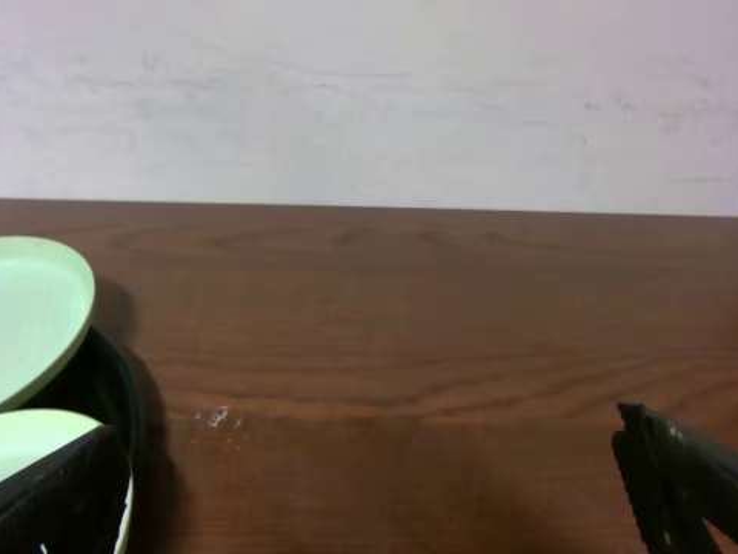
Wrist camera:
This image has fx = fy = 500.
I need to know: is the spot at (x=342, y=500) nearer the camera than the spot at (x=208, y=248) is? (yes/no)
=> yes
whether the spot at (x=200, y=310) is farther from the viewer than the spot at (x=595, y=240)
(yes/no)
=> no
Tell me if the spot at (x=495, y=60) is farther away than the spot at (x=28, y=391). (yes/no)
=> yes
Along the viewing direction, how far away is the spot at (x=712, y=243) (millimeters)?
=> approx. 581 millimetres
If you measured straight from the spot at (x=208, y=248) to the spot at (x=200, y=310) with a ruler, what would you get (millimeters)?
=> approx. 111 millimetres
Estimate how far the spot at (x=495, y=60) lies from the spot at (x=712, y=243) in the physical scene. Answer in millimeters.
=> approx. 329 millimetres
